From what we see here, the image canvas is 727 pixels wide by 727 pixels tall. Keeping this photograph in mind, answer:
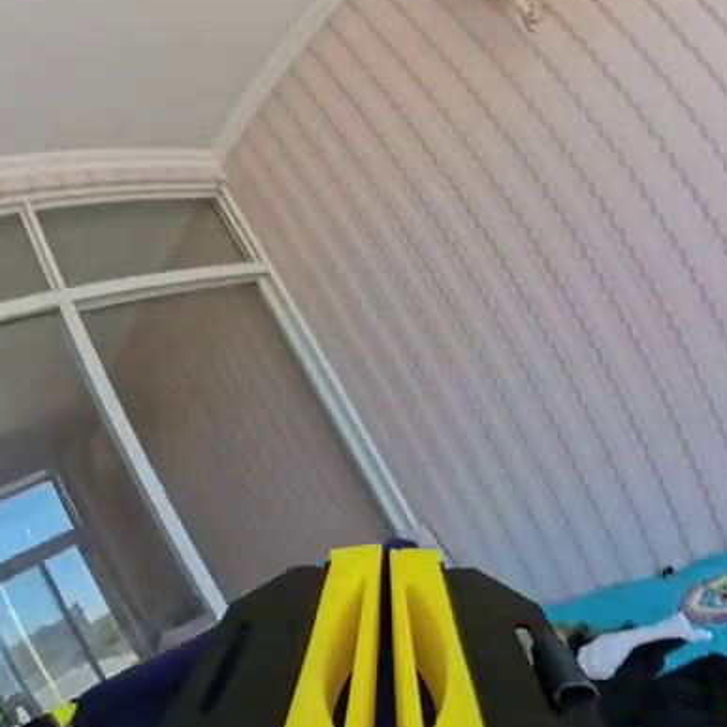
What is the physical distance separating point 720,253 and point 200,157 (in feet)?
7.500

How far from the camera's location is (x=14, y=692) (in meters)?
1.063

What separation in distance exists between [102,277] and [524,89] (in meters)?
1.635

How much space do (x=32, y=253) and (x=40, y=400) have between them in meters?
0.587

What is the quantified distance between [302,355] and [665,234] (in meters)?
1.469

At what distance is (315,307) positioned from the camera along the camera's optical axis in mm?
2316

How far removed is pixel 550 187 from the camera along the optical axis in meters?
1.705

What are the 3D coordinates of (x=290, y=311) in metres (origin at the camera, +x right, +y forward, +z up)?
(-0.313, 2.371, 0.233)

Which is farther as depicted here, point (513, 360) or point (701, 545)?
point (513, 360)

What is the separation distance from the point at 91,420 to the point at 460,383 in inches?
50.94

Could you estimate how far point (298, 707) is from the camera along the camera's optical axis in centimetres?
6.7

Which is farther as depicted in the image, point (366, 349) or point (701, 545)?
point (366, 349)

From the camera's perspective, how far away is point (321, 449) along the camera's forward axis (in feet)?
7.177

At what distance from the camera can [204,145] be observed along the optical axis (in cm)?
261.1

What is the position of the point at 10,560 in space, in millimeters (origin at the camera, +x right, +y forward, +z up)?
(-1045, 1279, -495)

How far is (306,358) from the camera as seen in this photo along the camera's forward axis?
2303 mm

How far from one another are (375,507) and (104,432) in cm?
112.6

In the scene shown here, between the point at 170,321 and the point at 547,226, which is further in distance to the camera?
the point at 170,321

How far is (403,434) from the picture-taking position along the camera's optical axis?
82.54 inches

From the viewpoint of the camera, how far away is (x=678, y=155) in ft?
4.725

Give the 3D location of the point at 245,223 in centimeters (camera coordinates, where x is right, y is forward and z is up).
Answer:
(-54.5, 253.8, 68.3)

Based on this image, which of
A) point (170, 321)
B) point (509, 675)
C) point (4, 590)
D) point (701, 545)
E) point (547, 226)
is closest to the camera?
point (509, 675)

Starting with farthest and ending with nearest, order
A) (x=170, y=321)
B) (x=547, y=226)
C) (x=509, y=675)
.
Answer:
(x=170, y=321) > (x=547, y=226) > (x=509, y=675)
